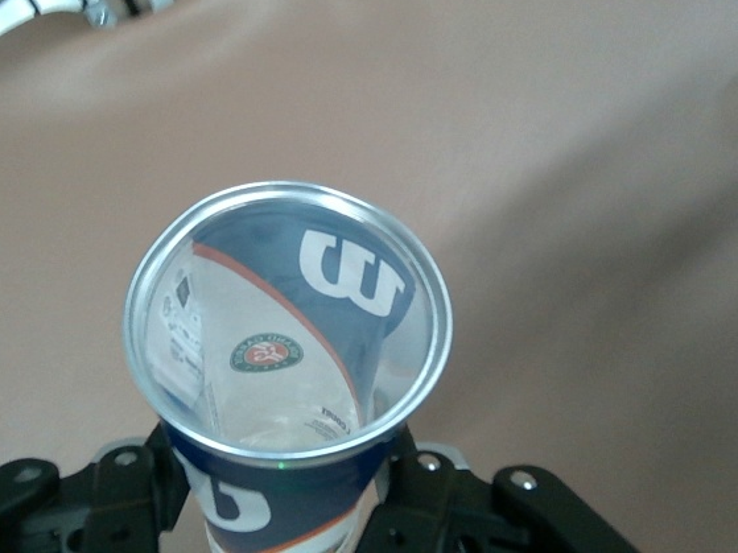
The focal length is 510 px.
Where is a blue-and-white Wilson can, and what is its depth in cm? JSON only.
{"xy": [291, 322], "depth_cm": 16.2}
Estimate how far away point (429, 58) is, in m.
0.48
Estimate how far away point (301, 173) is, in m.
0.45
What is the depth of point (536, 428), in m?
0.41
